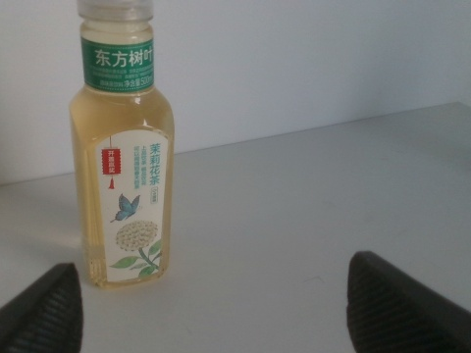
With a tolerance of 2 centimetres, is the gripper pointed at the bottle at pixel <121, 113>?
no

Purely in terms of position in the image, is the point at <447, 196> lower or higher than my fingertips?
higher

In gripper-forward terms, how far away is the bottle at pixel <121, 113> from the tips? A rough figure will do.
6 inches

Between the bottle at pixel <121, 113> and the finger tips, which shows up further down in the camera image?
the finger tips

